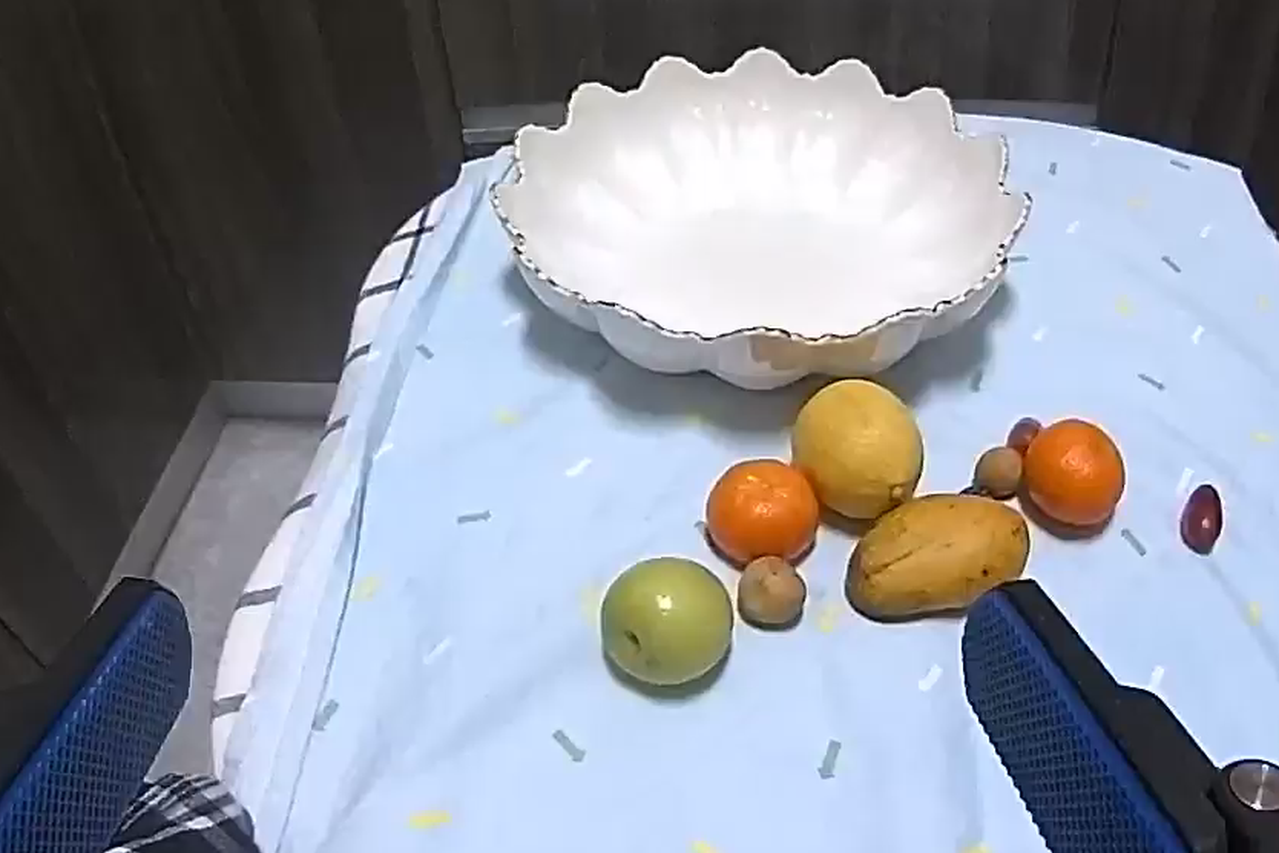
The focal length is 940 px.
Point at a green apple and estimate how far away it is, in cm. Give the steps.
Pixel: (667, 608)
Endpoints: (600, 622), (732, 622)
Apparent size = 732 - 600 = 132 px
Physical size: about 4.8 cm
Distance = focal length * physical size / apparent size = 940 * 4.8 / 132 = 34.2 cm
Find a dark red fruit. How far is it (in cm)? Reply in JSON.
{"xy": [1204, 519], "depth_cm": 33.9}
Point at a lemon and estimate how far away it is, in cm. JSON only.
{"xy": [856, 436], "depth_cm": 36.7}
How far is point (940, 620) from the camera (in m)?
0.342
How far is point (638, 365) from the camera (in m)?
0.474
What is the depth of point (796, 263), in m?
0.524
